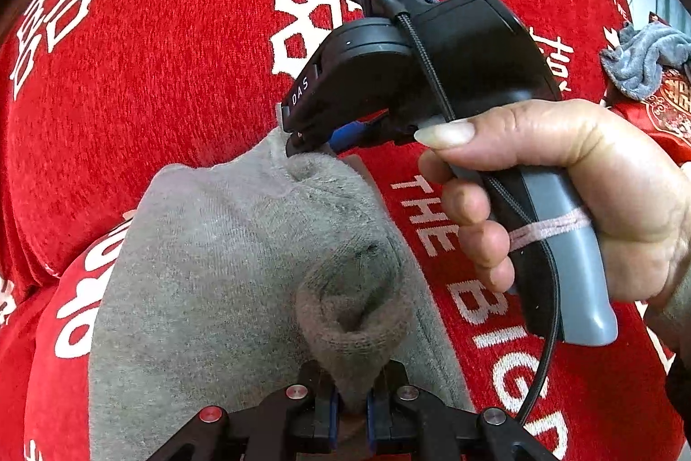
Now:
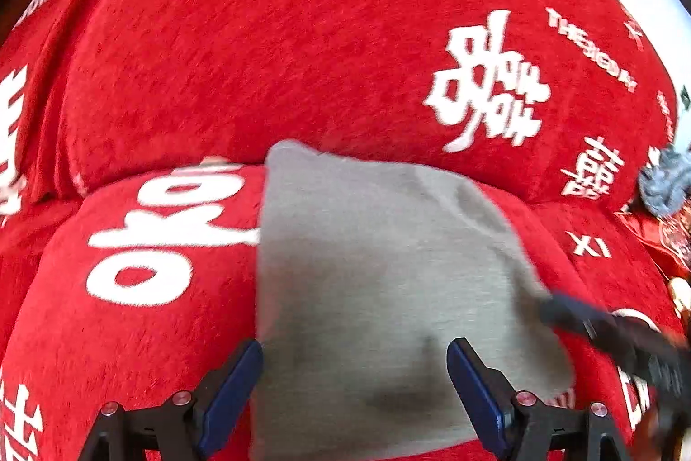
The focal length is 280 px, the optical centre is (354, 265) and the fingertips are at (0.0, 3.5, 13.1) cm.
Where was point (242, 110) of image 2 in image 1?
[123, 164]
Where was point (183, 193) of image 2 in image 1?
[112, 251]
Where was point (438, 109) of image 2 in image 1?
[289, 72]
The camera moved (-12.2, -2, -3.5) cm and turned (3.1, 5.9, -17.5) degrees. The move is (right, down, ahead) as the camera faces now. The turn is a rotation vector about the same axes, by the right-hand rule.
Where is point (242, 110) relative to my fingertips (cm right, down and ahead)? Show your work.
Match in image 1: (123, 164)
Lens distortion: too large to triangulate
Estimated depth: about 23.7 cm
Right of the camera: about -11.4 cm
Down from the camera: about -15.8 cm
Offset = (right, down, depth) - fingertips = (-11.4, -15.8, 23.7) - (0.0, 3.5, 13.1) = (-11.4, -19.3, 10.6) cm
Between the fingers? no
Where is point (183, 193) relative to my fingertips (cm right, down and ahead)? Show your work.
Match in image 1: (112, 251)
Lens distortion: too large to triangulate
Estimated depth: about 25.5 cm
Right of the camera: about -18.4 cm
Down from the camera: about -7.8 cm
Offset = (right, down, depth) - fingertips = (-18.4, -7.8, 25.5) - (0.0, 3.5, 13.1) = (-18.4, -11.3, 12.4) cm
Between the fingers? no
